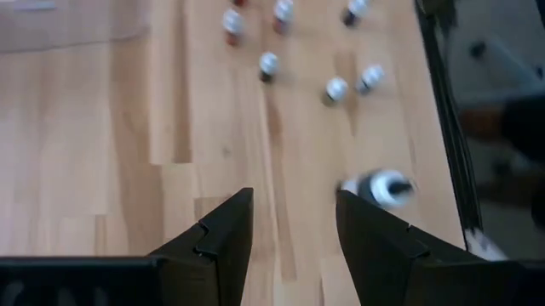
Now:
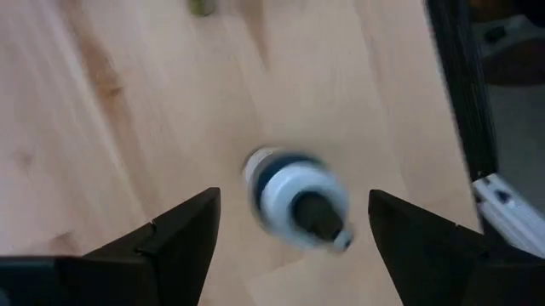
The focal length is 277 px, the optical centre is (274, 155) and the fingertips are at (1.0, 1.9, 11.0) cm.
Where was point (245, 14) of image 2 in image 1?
[347, 109]
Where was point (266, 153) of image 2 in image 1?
[347, 181]
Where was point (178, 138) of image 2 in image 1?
[302, 162]
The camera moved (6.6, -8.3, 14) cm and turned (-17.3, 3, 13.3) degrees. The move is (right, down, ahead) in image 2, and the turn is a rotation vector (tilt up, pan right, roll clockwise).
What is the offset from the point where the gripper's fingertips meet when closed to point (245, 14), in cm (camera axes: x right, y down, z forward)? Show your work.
Same point in image 1: (347, 109)
Lens distortion: small
Without the rotation = (347, 109) rotated by (17.3, -3, -13.3) degrees = (315, 1)
Disparity in x = 315 − 245 = 70 px
Pixels from centre = 315 − 274 = 41 px
Depth = (focal length × move right − pixels from centre × move ahead) ÷ disparity = (277 × 6.6 − 41 × 14) ÷ 70 = (1828.2 − 574) ÷ 70 = 1254.2 ÷ 70 = 17.9 cm
Right of the camera = (x − centre x) × depth ÷ focal length = (245 − 274) × 17.9 ÷ 277 = -1.9 cm
Down from the camera = (y − centre y) × depth ÷ focal length = (14 − 155) × 17.9 ÷ 277 = -9.1 cm
Offset = (right, down, depth) − fingertips = (-1.9, -9.1, 17.9) − (1.0, 1.9, 11.0) = (-2.9, -11.0, 6.9) cm
Between the fingers? no
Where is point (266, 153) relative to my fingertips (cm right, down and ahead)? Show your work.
Same point in image 1: (347, 181)
Lens distortion: small
Without the rotation = (347, 181) rotated by (17.3, -3, -13.3) degrees = (328, 81)
Disparity in y = 81 − 153 = -72 px
Pixels from centre = 81 − 155 = -74 px
Depth = (focal length × move down − pixels from centre × move ahead) ÷ disparity = (277 × (-8.3) − (-74) × 14) ÷ (-72) = (-2299.1 − (-1036)) ÷ (-72) = -1263.1 ÷ (-72) = 17.5 cm
Right of the camera = (x − centre x) × depth ÷ focal length = (266 − 274) × 17.5 ÷ 277 = -0.5 cm
Down from the camera = (y − centre y) × depth ÷ focal length = (153 − 155) × 17.5 ÷ 277 = -0.1 cm
Offset = (right, down, depth) − fingertips = (-0.5, -0.1, 17.5) − (1.0, 1.9, 11.0) = (-1.5, -2.0, 6.5) cm
Between the fingers? no
